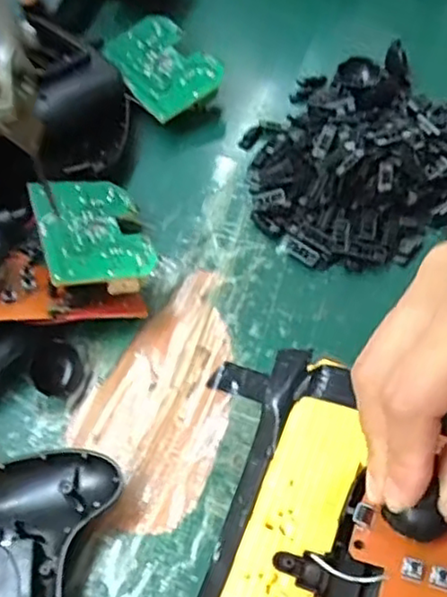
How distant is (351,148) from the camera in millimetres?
380

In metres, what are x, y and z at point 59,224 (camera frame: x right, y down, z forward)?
(-0.086, -0.038, 0.346)

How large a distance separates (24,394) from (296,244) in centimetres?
16.5

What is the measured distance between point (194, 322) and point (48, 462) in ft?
0.35

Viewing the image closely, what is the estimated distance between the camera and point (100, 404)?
31.9cm

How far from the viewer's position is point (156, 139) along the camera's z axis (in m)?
0.42

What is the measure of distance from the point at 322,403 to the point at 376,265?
0.320ft

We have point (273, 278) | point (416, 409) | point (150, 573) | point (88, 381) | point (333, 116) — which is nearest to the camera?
point (416, 409)

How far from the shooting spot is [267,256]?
0.37 meters

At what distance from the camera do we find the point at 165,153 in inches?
16.44

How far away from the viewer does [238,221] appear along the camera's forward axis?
38.3 cm

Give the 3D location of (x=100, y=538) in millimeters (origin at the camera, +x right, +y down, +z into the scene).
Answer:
(-54, 105, 278)

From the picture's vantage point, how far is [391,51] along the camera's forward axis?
437 mm

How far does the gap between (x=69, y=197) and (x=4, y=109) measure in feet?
0.55

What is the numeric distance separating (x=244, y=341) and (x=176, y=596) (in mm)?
128

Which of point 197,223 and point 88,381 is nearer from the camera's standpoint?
point 88,381

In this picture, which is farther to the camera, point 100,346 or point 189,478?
point 100,346

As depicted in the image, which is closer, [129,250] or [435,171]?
[129,250]

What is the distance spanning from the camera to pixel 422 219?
1.221ft

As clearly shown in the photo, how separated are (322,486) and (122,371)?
0.12 metres

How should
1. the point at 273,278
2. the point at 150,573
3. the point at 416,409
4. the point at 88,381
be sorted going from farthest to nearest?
1. the point at 273,278
2. the point at 88,381
3. the point at 150,573
4. the point at 416,409

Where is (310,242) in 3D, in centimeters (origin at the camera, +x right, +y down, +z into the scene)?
(4.7, -2.9, 36.3)

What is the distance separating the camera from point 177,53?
0.45 meters
